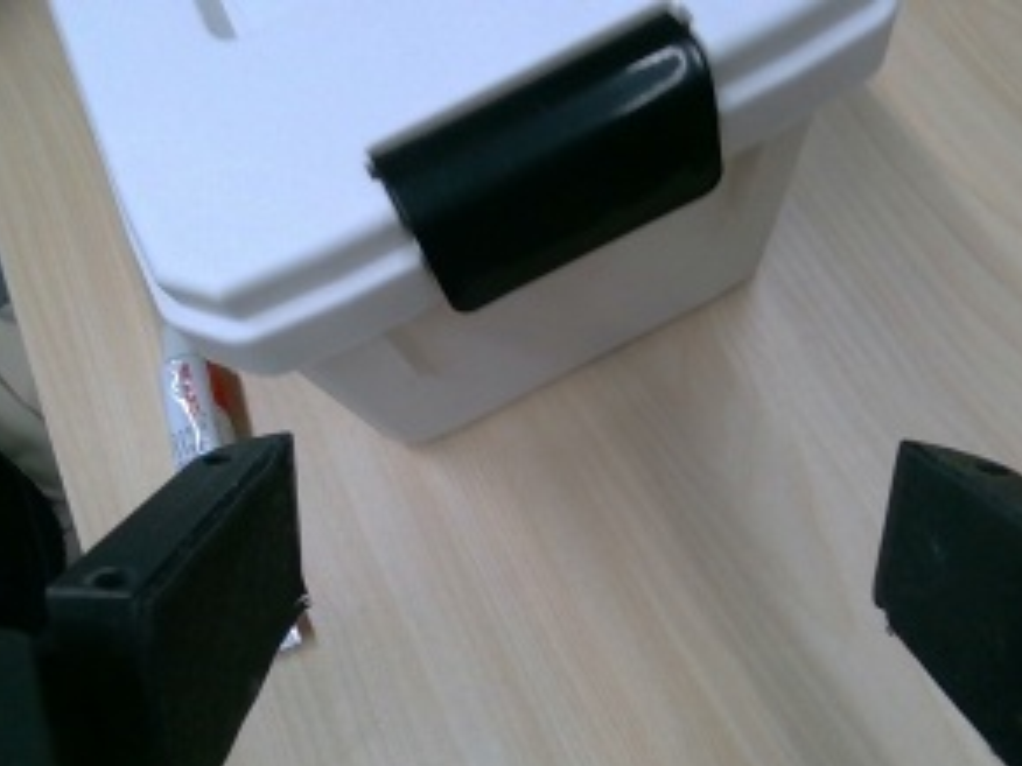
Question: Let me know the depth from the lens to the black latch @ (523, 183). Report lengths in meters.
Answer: The depth is 0.151 meters.

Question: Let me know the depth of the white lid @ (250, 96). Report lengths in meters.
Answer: The depth is 0.163 meters.

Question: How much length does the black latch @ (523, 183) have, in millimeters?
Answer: My estimate is 65 millimeters.

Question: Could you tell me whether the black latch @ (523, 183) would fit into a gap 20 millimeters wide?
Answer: no

